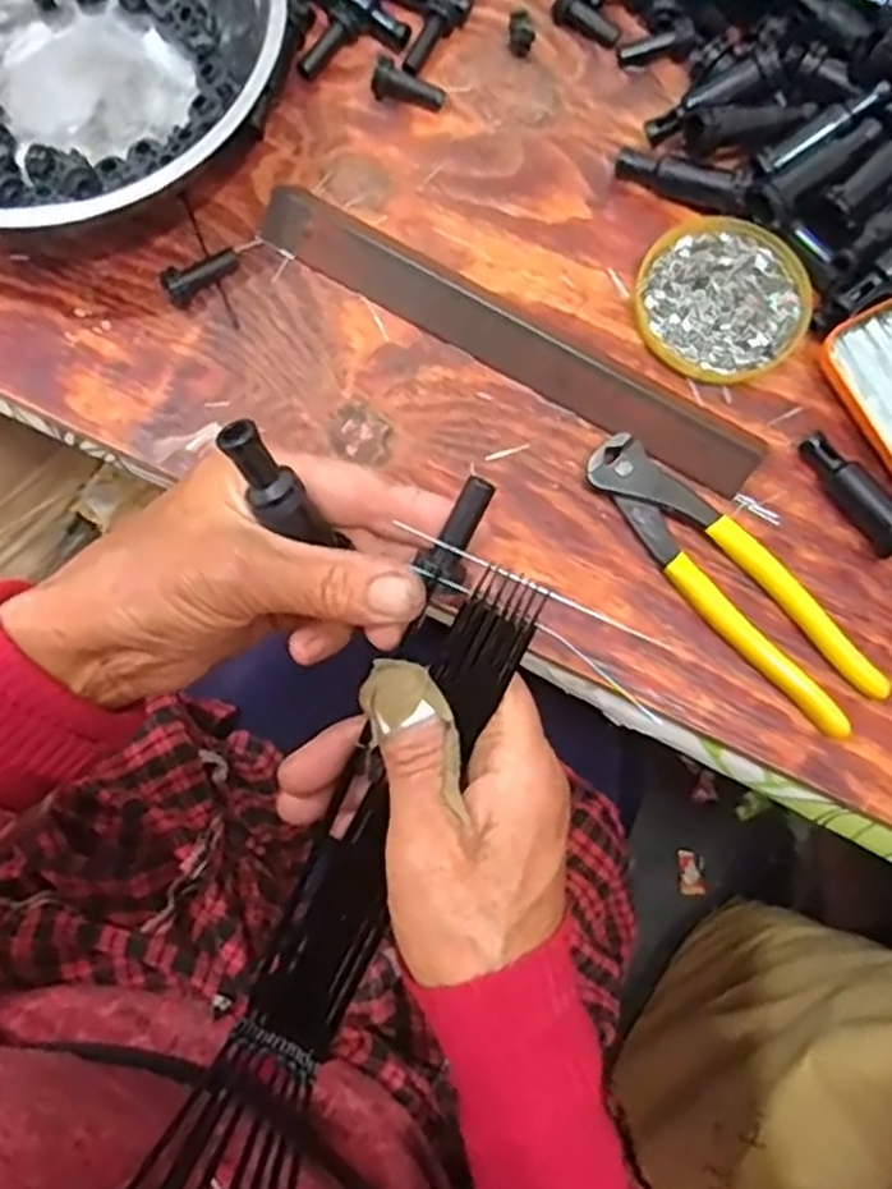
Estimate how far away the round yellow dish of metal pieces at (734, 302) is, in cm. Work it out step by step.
Edge pixels: (632, 301), (814, 301)
Physical size ≈ 9.0 cm
Size in the image = 814 − 632 = 182 px
Focal length ≈ 860 px
Distance = focal length × physical size ÷ size in the image = 860 × 9.0 ÷ 182 = 42.5 cm
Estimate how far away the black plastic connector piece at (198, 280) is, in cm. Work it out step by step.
Edge pixels: (167, 294), (232, 248)
Physical size ≈ 3.9 cm
Size in the image = √((232 − 167)² + (294 − 248)²) = 80 px
Distance = focal length × physical size ÷ size in the image = 860 × 3.9 ÷ 80 = 41.9 cm
